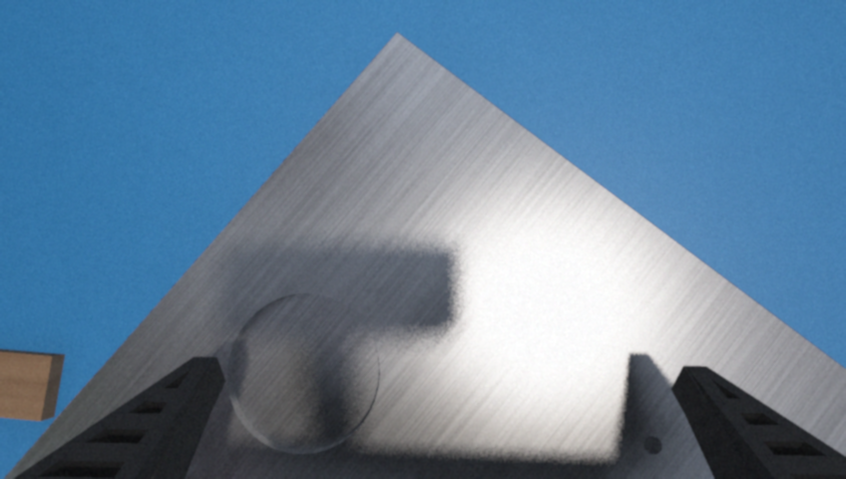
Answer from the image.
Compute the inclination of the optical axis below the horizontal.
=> around 82 degrees
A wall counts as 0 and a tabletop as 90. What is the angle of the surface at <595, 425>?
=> around 90 degrees
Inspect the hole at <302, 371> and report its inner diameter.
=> around 4.5 cm
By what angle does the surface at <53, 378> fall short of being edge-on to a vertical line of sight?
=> around 1 degree
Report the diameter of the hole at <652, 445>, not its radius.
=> around 0.5 cm
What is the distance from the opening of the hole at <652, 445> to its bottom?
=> around 0.4 cm
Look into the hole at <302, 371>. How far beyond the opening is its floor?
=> around 0.3 cm
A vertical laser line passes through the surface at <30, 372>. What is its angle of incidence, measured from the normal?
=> around 0 degrees
